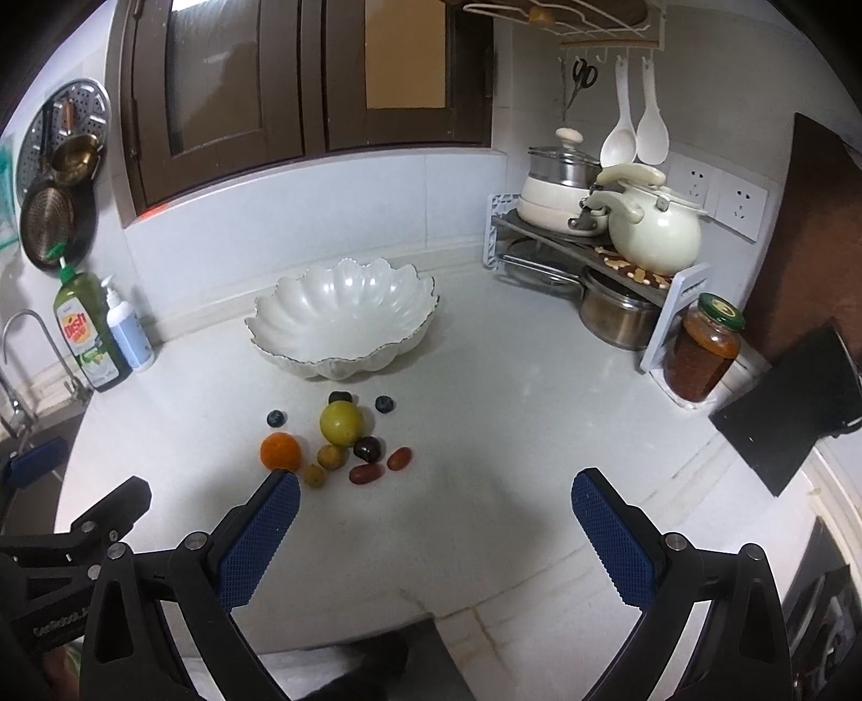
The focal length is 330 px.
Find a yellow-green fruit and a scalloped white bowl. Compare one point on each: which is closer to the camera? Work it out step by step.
Yellow-green fruit: at (342, 424), depth: about 32.4 cm
Scalloped white bowl: at (336, 322), depth: about 52.1 cm
Compare the depths: 32.4 < 52.1
Closer to the camera: yellow-green fruit
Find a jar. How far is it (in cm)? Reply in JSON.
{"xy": [707, 344], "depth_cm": 33.0}
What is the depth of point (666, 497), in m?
0.286
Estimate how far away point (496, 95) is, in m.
0.523
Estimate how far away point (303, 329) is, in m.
0.502
